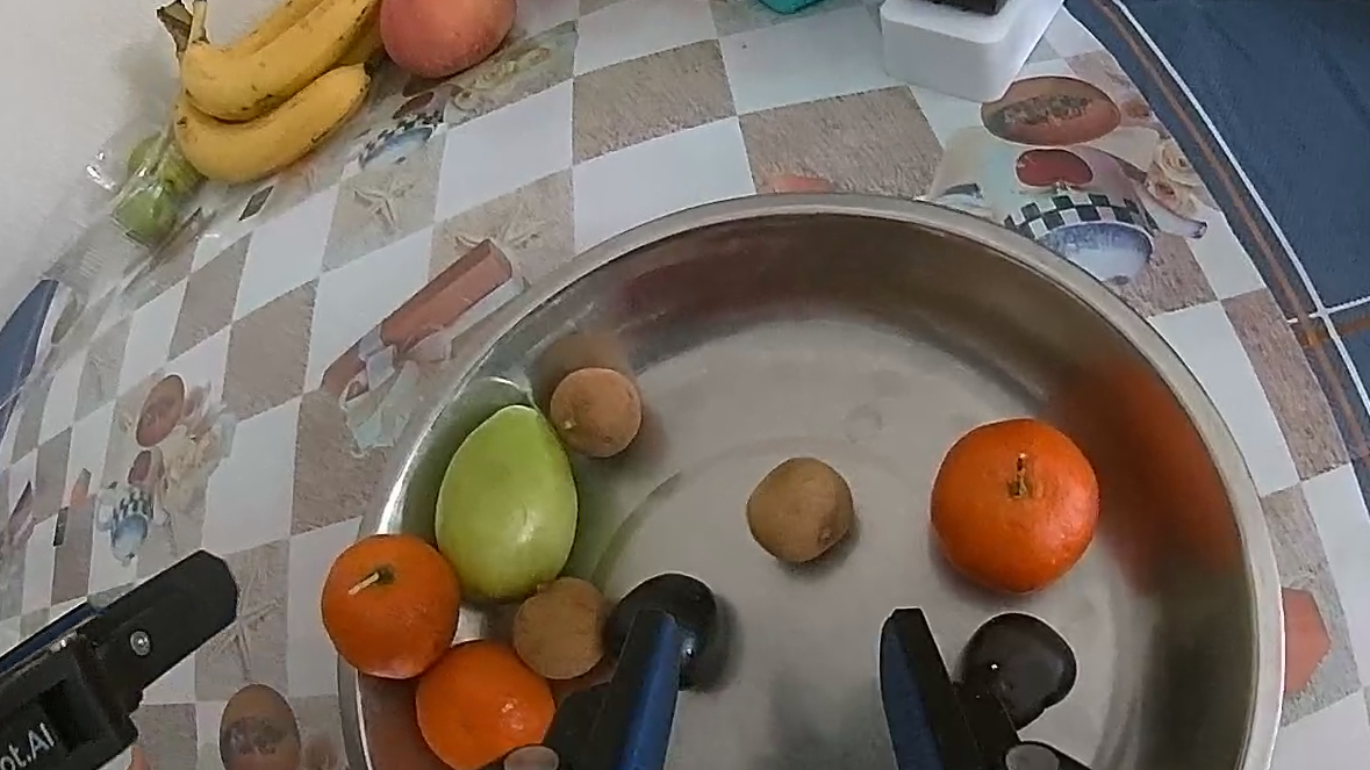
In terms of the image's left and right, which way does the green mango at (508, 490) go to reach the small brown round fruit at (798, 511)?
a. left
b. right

b.

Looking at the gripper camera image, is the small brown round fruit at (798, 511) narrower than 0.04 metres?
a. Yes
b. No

a.

